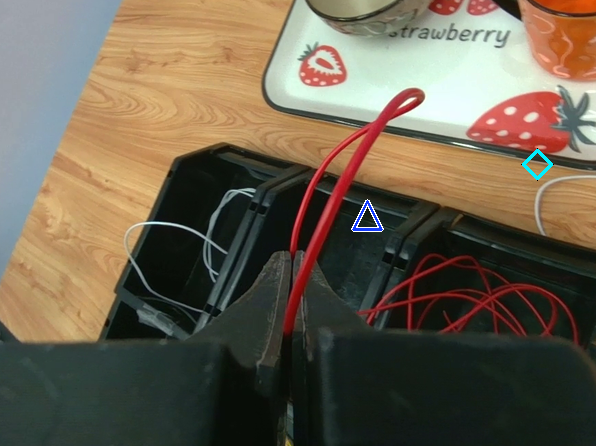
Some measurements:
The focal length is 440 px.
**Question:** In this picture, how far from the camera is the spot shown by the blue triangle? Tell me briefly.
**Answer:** That's 14.4 in.

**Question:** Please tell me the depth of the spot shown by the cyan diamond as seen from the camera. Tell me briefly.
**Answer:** Looks like 13.1 in.

